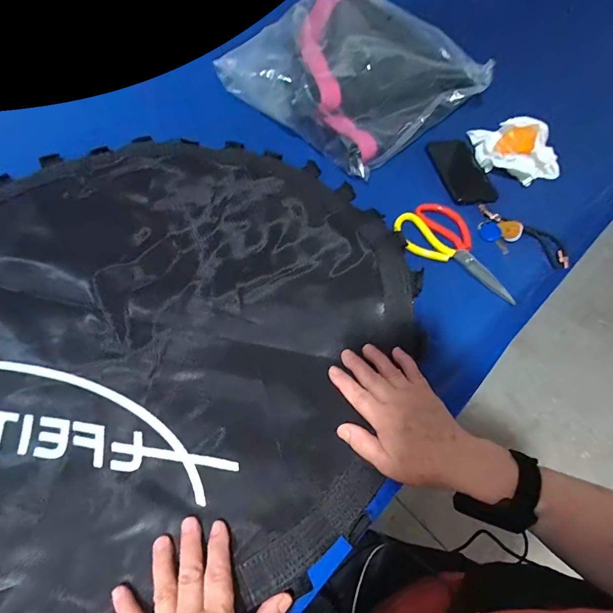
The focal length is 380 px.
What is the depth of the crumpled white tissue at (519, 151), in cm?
66.3
